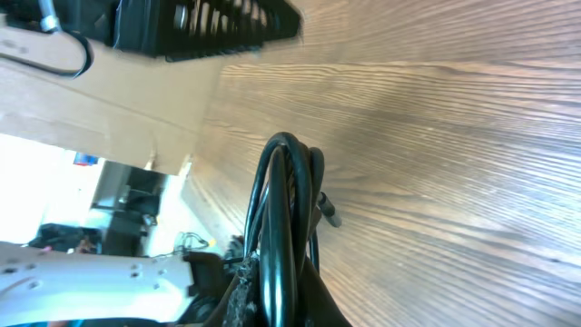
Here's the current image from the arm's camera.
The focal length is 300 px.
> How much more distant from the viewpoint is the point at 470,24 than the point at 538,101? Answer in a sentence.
The point at 470,24 is 6.8 centimetres farther back.
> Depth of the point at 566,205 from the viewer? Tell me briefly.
About 24.4 centimetres from the camera.
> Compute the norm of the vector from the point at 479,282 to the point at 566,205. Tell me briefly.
Roughly 9.8 centimetres in a straight line.
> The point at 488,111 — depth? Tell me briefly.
Approximately 30.5 centimetres.
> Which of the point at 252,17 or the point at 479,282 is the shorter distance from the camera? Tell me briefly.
Closer: the point at 252,17
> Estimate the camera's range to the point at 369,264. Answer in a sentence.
The point at 369,264 sits about 36.7 centimetres away.
